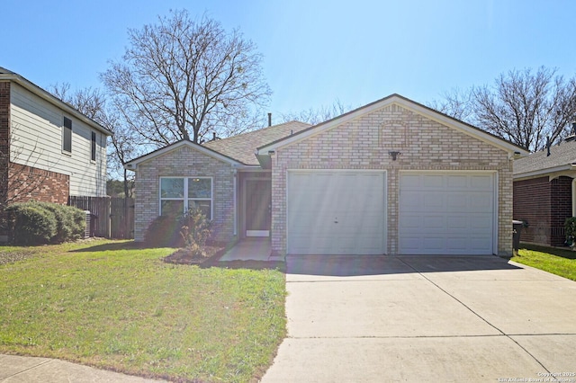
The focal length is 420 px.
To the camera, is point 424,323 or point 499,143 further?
point 499,143

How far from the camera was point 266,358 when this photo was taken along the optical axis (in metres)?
4.32

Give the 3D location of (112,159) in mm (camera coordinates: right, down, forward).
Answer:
(-14451, -2624, 34688)

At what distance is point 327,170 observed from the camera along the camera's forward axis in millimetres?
11242

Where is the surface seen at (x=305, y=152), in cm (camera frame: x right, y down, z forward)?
(46, -104, 1118)

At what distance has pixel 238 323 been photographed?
5.29 meters

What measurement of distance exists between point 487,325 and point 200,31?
2928cm

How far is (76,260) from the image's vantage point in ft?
33.7

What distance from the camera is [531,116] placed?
105 ft

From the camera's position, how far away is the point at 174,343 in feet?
14.9

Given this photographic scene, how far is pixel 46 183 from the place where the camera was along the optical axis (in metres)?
15.9

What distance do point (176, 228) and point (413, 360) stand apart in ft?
34.3

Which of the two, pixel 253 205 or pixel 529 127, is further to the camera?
pixel 529 127

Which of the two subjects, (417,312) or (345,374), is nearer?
(345,374)

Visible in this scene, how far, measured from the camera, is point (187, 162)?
1462cm

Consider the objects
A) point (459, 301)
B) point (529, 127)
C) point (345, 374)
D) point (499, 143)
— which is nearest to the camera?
point (345, 374)

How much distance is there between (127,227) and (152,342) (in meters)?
14.0

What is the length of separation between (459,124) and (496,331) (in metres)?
7.11

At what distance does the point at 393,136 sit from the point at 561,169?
5988 mm

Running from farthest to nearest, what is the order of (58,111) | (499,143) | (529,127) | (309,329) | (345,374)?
(529,127) > (58,111) > (499,143) > (309,329) > (345,374)

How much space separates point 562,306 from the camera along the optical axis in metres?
6.39

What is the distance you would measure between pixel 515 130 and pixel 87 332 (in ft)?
113

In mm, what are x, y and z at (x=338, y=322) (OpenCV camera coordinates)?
(680, 1751, 5648)
